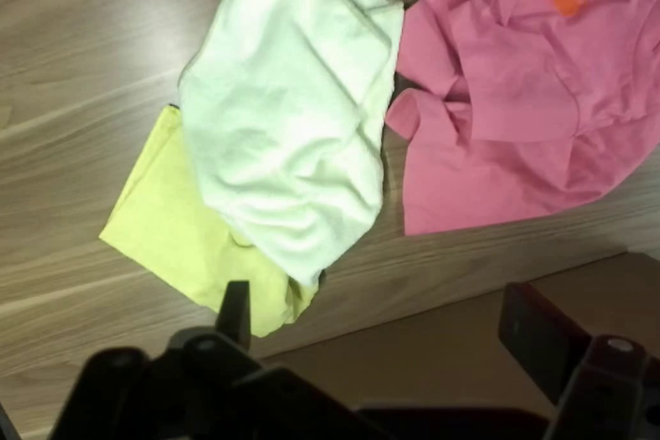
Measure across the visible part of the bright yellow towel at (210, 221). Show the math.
Physical span: about 21.4 cm
Edges: (133, 170), (315, 292)
Span in the image = sqrt((315 - 133)^2 + (292 - 170)^2) = 219 px
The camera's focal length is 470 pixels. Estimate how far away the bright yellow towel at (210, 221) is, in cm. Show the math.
Depth = focal length * physical span / span in the image = 470 * 21.4 / 219 = 45.9 cm
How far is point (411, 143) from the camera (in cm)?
40.7
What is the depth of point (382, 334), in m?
0.472
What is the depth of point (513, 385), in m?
0.340
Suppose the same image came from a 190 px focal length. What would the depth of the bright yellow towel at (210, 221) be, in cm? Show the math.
Depth = focal length * physical span / span in the image = 190 * 21.4 / 219 = 18.6 cm
